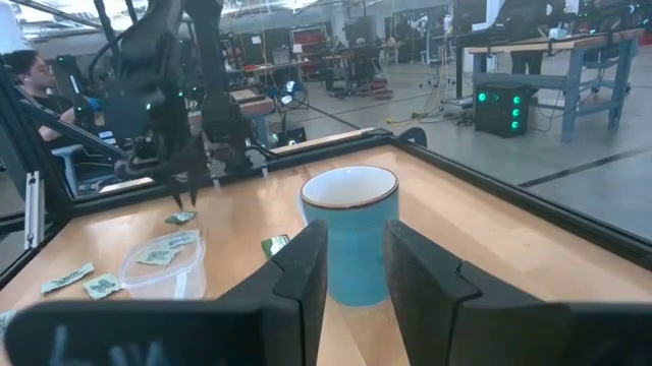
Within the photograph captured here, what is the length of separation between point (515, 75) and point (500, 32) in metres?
0.491

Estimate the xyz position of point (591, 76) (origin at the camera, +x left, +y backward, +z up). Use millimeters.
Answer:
(-2626, -3213, 1051)

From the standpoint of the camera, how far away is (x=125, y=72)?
436 millimetres

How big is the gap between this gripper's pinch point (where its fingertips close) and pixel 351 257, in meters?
0.197

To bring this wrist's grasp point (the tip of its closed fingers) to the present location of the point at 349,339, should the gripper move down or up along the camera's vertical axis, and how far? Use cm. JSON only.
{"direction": "down", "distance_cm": 12.1}

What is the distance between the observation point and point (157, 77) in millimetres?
450

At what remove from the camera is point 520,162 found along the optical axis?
2670mm

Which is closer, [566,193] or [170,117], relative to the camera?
[170,117]

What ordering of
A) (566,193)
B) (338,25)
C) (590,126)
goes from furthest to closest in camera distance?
1. (338,25)
2. (590,126)
3. (566,193)

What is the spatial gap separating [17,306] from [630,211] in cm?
254.6

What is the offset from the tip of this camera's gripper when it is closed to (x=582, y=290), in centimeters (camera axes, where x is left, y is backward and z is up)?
(-22.9, -19.5, -8.2)

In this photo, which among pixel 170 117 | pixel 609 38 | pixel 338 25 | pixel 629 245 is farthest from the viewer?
pixel 338 25

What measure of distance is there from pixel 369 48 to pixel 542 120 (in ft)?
7.817

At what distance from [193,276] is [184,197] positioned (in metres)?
0.386

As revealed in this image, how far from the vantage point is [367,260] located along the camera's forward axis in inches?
11.83

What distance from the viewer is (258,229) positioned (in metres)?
0.509

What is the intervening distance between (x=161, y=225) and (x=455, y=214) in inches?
19.11

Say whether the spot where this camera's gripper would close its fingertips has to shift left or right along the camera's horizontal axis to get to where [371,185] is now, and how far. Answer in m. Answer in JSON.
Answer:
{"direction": "right", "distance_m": 0.032}

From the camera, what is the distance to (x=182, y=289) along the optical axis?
33.8 cm

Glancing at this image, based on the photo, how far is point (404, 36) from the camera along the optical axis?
15.173ft

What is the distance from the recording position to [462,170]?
574mm

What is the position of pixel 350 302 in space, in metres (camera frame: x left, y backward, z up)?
(-0.025, -0.327, -0.119)

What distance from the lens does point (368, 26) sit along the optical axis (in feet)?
14.726

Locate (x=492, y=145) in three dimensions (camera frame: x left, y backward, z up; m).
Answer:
(-1.589, -3.113, 0.354)

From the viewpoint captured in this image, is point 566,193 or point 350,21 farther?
point 350,21

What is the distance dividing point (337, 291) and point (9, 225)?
2.313 feet
